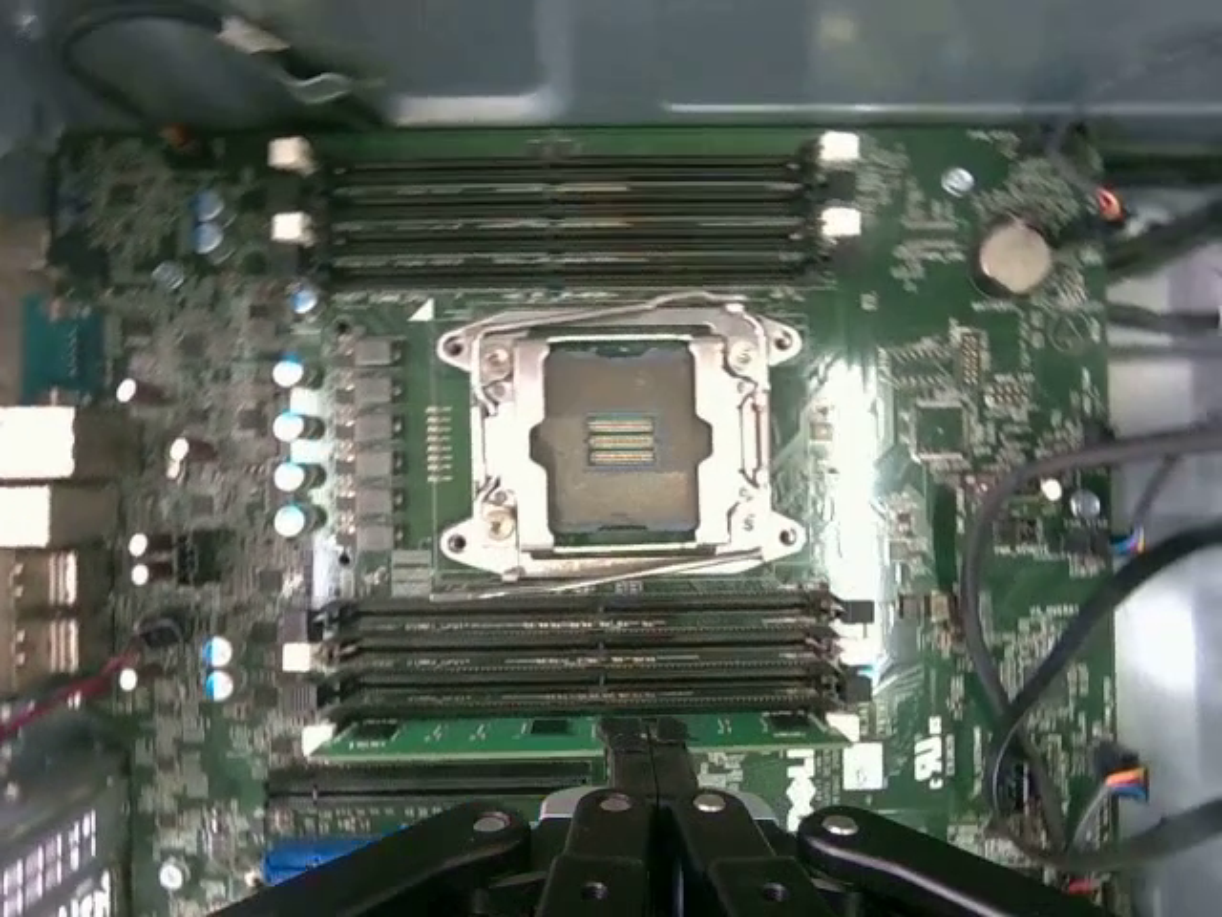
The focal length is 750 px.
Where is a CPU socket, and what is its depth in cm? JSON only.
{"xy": [621, 444], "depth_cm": 21.3}
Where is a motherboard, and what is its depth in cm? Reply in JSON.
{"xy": [499, 444], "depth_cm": 20.9}
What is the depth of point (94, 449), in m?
0.19
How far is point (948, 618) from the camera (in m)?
0.22
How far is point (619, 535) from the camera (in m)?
0.21
